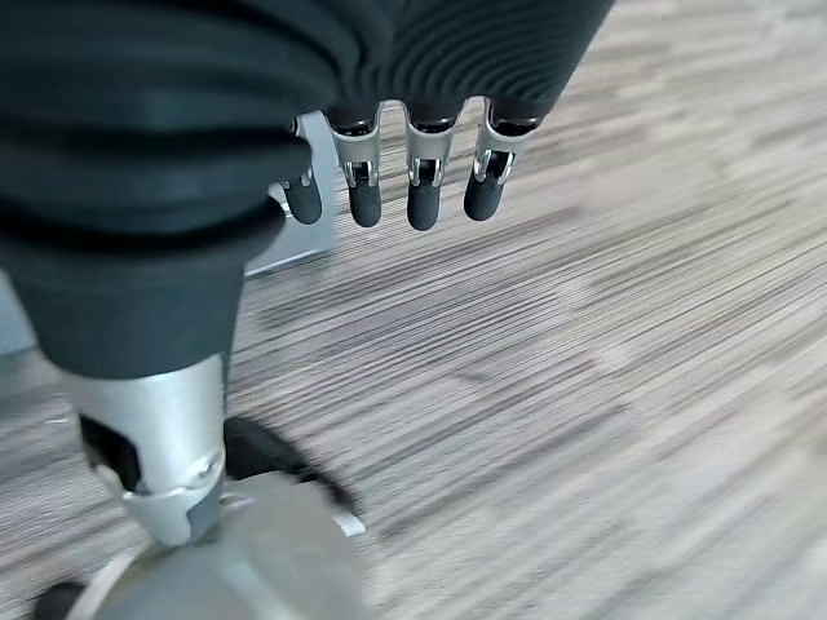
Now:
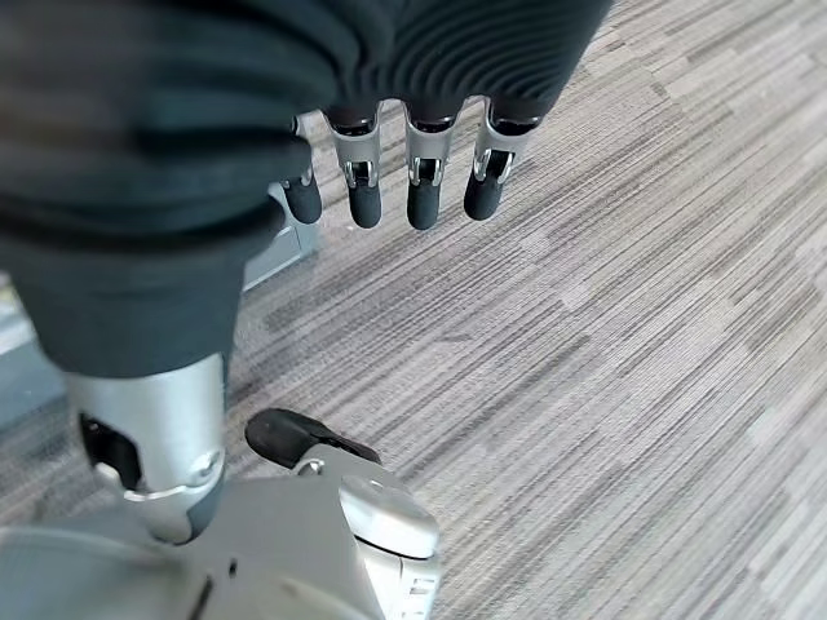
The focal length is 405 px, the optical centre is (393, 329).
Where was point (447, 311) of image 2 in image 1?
[466, 345]
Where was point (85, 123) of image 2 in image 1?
on the gripper
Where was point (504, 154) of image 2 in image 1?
on the gripper
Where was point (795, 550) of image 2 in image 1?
out of view
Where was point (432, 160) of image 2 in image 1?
on the gripper
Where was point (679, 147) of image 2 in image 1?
[736, 224]
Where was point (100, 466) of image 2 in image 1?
on the gripper
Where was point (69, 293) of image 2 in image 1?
on the gripper
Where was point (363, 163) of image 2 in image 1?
on the gripper
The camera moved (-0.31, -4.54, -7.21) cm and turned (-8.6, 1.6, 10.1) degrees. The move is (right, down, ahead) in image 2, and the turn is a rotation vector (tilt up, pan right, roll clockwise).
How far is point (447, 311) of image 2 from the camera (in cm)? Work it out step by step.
Match in image 1: (466, 345)
Lens distortion: small
With the camera's turn undone = (466, 345) rotated by (8.6, -1.6, -10.1) degrees = (451, 272)
Shift in y = 272 − 311 = -39 px
Pixels from centre = 272 − 329 = -57 px
Depth = (focal length × move down − pixels from centre × move ahead) / shift = (405 × (-4.54) − (-57) × (-7.21)) / (-39) = (-1838.7 − 410.97) / (-39) = -2249.67 / (-39) = 57.7 cm
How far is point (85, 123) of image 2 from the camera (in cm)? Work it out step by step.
Match in image 1: it moves with the camera, so can't triangulate
Depth by eye ≈ 4.4 cm
